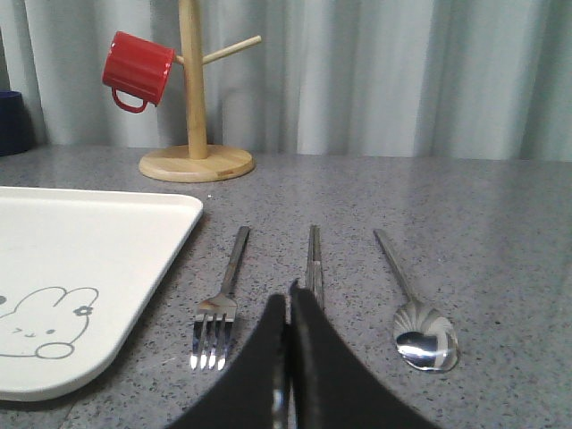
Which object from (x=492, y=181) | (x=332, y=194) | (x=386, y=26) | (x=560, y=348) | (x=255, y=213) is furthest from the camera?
(x=386, y=26)

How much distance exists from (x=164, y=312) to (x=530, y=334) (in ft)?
0.760

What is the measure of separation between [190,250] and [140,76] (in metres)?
0.243

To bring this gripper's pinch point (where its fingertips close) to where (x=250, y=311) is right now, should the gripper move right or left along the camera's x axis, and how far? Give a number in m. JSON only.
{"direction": "left", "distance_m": 0.024}

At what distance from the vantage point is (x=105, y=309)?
11.29 inches

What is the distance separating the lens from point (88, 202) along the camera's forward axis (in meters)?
0.450

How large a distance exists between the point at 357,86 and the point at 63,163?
1.374 ft

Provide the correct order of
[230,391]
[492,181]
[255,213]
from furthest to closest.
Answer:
[492,181], [255,213], [230,391]

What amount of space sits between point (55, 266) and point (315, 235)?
21.2cm

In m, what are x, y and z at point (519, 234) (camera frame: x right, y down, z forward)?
(0.221, 0.028, 0.414)

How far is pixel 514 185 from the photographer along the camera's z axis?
1.804 ft

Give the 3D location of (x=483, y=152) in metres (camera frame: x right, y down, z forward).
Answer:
(0.299, -0.077, 0.660)

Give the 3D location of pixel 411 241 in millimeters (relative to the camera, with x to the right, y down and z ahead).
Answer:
(115, 34, 394)

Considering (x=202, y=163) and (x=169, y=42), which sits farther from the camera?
(x=169, y=42)

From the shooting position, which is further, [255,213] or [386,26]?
[386,26]

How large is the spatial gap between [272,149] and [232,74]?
0.125 meters

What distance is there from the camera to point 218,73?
2.086 ft

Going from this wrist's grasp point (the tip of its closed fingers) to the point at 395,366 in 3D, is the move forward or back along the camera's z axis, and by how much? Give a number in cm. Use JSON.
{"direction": "forward", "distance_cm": 12.9}

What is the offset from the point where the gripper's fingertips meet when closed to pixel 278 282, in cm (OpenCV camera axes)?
(-0.6, 2.6, 20.7)

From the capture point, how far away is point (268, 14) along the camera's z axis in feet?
1.997

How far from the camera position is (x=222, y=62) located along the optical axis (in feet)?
2.059

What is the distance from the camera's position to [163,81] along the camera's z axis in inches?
19.96

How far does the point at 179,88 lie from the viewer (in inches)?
25.99

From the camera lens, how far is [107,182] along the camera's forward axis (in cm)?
51.8

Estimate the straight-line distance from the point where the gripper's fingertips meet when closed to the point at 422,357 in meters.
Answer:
0.161

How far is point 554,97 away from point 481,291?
445 mm
